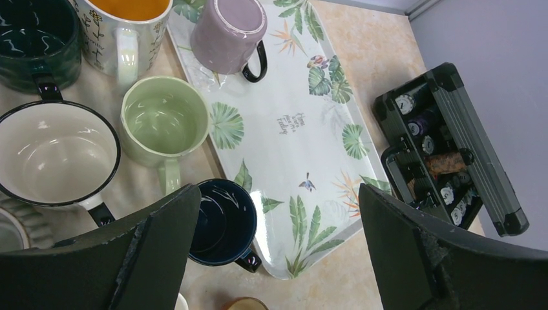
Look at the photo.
[request] If this photo were printed on clear film and viewed from the front, would the white mug seen at (122,41) be on the right or left of the navy mug seen at (225,229)?
[reply] Left.
[request] If this photo were mirrored horizontally, would the lilac mug seen at (229,31) appear to the left or right of the white mug seen at (122,41)?
[reply] Left.
[request] If the items were listed from top to bottom as they appear in the image, would the lilac mug seen at (229,31) come before the green mug seen at (164,115)?
[reply] Yes.
[request] If the photo is revealed on screen with a downward wipe, which of the navy mug seen at (225,229) or the green mug seen at (164,115) shows up first?
[reply] The green mug.
